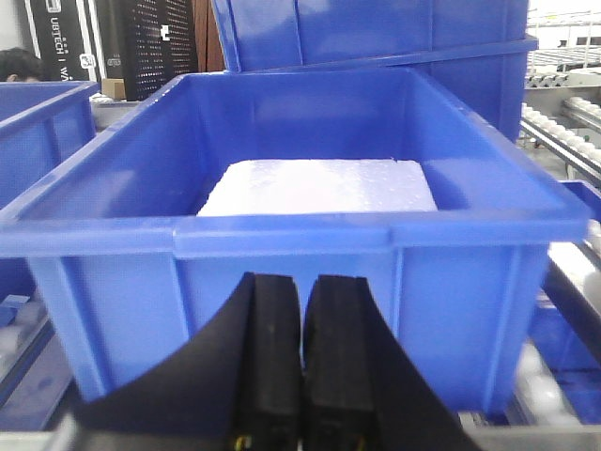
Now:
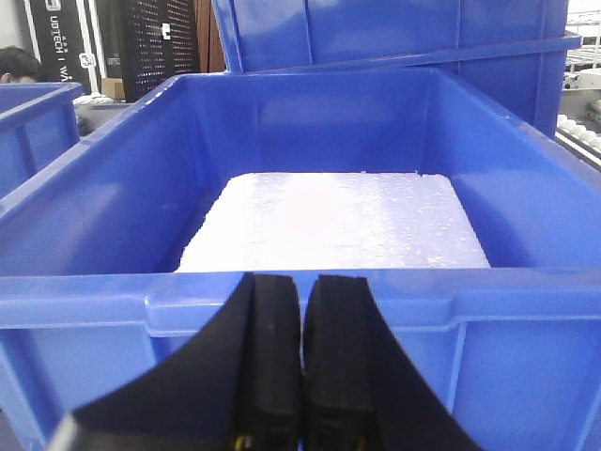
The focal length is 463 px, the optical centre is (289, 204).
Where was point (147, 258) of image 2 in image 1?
hidden
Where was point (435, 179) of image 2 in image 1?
[407, 164]
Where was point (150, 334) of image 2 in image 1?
[177, 257]
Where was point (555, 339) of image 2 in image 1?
[469, 264]
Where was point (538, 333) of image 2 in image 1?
[456, 259]
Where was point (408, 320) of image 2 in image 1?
[356, 245]
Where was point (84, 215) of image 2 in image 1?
[112, 188]
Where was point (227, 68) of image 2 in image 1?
[226, 67]
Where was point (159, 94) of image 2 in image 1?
[167, 91]
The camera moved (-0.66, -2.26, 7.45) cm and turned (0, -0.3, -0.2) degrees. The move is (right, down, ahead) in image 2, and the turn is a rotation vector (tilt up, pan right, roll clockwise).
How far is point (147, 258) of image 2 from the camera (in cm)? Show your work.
Match in image 1: hidden, so can't triangulate
Depth by eye: about 43.8 cm
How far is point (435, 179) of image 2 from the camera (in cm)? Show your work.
Match in image 1: (407, 164)
Lens distortion: small
Without the rotation = (407, 164) rotated by (0, 0.3, 0.2) degrees = (410, 164)
Shift in x = 410 - 435 = -25 px
Pixels from centre = 410 - 289 = 121 px
Depth = (focal length * move right - pixels from centre * move ahead) / shift = (463 * (-0.66) - 121 * 7.45) / (-25) = (-305.58 - 901.45) / (-25) = -1207.03 / (-25) = 48.3 cm
